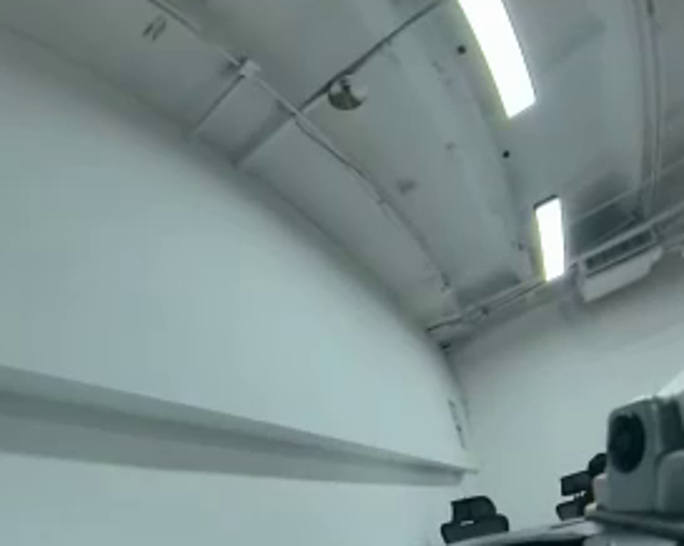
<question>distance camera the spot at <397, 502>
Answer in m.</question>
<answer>2.21 m</answer>
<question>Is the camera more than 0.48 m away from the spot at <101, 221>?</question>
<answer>yep</answer>
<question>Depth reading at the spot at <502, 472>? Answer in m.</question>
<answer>3.95 m</answer>
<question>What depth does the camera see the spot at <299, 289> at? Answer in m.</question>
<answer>2.02 m</answer>
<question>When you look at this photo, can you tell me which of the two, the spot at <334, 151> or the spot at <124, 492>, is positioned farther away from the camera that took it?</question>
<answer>the spot at <334, 151></answer>
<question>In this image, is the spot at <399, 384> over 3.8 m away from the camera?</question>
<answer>nope</answer>
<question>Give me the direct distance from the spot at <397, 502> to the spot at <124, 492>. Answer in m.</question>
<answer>1.93 m</answer>
